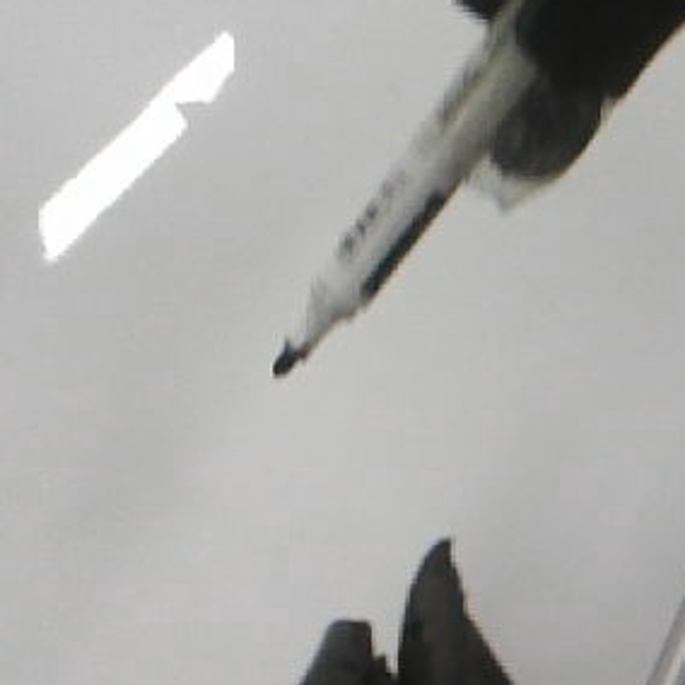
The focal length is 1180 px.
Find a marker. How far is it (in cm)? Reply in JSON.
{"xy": [498, 75], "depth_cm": 23.7}
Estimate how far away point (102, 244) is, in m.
0.408
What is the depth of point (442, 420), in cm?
46.2
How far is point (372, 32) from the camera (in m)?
0.501
